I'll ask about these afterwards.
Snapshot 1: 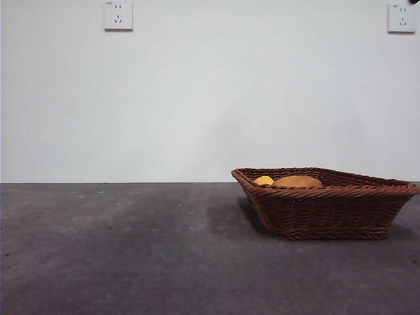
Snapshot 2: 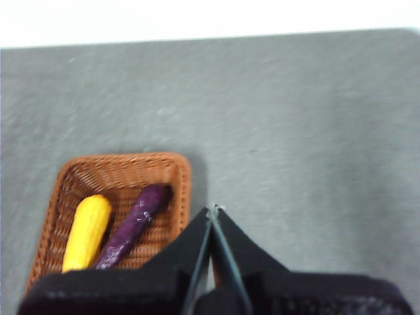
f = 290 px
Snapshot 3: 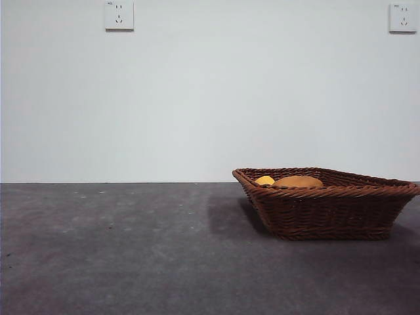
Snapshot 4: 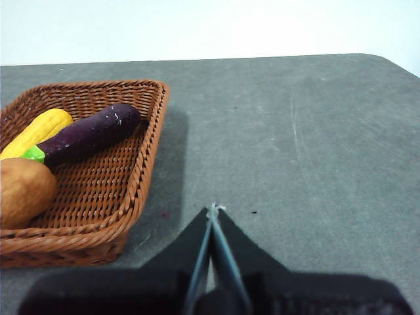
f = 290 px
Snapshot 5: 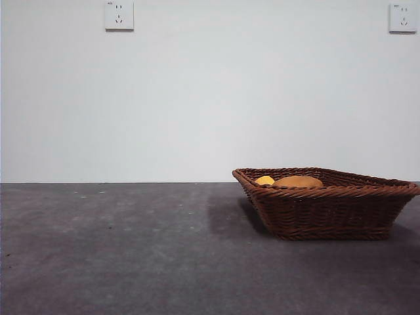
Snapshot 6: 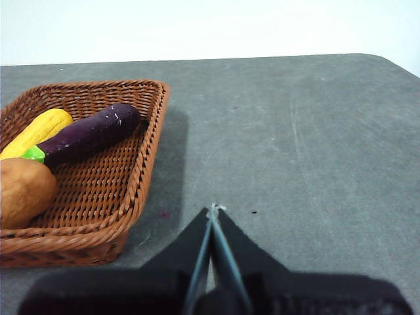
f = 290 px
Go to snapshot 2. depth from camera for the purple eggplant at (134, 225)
~15.7 inches.

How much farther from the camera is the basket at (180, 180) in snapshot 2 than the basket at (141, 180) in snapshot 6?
7.4 inches.

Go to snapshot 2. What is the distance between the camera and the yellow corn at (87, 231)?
~15.7 inches.

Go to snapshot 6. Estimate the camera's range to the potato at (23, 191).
~9.3 inches.

